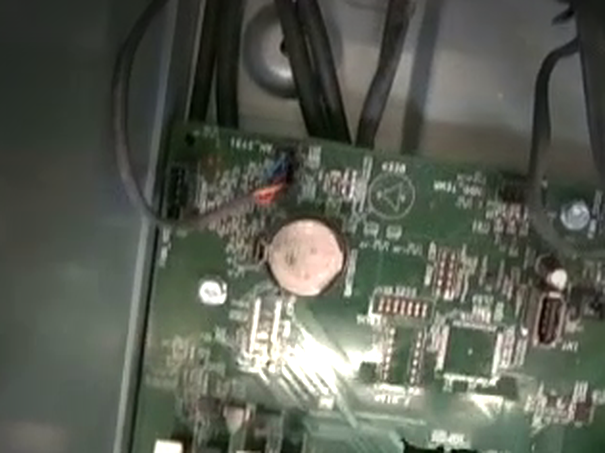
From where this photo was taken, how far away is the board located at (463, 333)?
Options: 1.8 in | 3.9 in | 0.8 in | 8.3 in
8.3 in
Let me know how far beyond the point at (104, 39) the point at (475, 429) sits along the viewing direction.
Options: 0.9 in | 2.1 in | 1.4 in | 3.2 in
2.1 in
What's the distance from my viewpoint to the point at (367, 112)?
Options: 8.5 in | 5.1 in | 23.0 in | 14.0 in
8.5 in
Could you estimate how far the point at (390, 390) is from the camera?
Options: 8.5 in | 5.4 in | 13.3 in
8.5 in
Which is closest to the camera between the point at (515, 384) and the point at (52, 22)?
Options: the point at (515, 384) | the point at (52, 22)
the point at (52, 22)
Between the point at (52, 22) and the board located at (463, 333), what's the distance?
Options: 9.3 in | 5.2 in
5.2 in
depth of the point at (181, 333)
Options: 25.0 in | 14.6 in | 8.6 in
8.6 in
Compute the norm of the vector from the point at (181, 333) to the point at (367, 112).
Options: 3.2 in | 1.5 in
3.2 in
